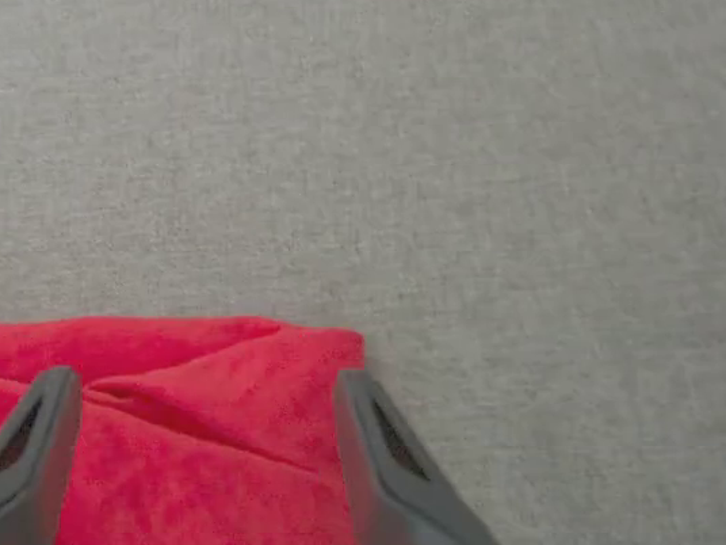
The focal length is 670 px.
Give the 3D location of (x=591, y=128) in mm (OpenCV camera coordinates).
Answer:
(68, -44, 227)

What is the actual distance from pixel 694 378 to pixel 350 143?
118 millimetres

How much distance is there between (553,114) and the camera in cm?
23.0

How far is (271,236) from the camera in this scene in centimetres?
21.3

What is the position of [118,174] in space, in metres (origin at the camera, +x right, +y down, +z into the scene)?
(-0.086, -0.035, 0.227)

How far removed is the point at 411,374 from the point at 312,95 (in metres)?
0.105

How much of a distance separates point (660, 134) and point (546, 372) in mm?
84

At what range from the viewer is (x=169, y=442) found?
0.516 feet

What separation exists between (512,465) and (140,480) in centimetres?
9.7

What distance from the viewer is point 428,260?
20.8 cm

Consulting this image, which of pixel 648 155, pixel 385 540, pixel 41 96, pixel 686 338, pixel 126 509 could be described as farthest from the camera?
pixel 41 96

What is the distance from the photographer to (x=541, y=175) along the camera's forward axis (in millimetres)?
220

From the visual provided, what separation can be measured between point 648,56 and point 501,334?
10.8 centimetres

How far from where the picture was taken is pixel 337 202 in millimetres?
218

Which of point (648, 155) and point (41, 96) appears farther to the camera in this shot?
point (41, 96)

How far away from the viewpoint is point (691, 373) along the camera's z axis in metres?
0.194

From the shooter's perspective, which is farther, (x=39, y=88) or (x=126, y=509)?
(x=39, y=88)

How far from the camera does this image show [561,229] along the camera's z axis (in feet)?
0.695

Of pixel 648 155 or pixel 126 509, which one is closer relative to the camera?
pixel 126 509

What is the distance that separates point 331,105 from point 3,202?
123 mm

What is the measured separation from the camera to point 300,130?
0.759 ft

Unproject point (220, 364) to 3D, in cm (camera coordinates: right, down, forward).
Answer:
(-3.8, 2.4, 17.5)

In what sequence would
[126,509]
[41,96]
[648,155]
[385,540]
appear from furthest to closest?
[41,96] > [648,155] > [126,509] > [385,540]
